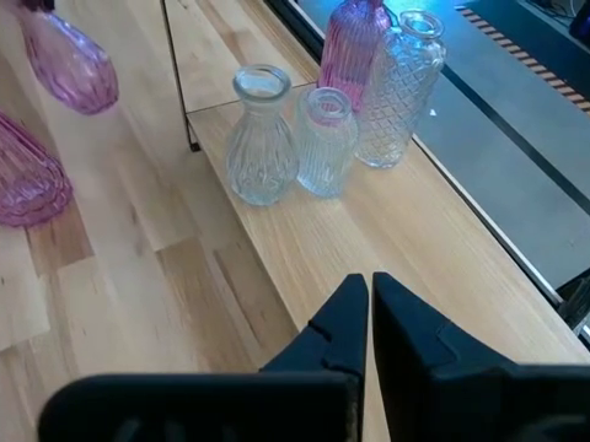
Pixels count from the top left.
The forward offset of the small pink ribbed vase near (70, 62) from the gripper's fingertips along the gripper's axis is 10.1 inches.
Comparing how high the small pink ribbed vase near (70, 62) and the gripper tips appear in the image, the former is higher.
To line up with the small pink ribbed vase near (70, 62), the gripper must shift left.
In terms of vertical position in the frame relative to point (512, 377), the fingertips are further up.
